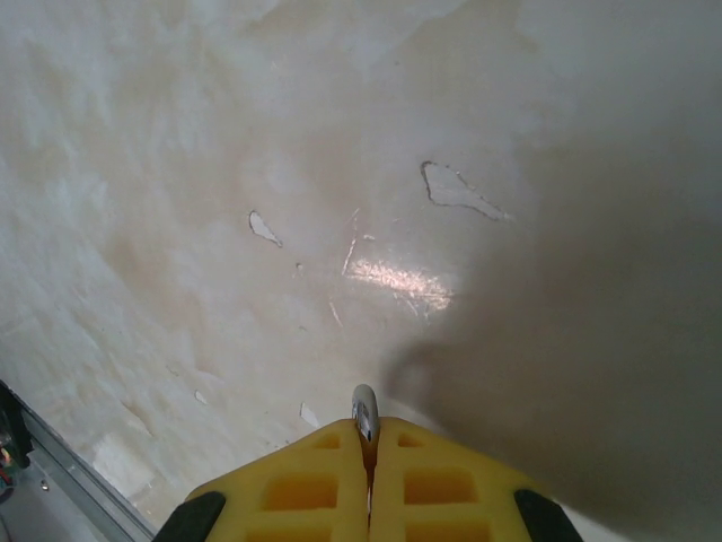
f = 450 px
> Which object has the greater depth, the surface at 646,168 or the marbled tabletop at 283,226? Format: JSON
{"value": "marbled tabletop at 283,226"}
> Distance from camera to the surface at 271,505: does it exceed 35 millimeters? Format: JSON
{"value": true}
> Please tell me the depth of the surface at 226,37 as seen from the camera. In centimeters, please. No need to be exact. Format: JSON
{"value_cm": 10}
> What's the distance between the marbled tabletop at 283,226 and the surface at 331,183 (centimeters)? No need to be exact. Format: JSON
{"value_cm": 2}
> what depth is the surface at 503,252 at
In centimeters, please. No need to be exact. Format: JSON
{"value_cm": 8}
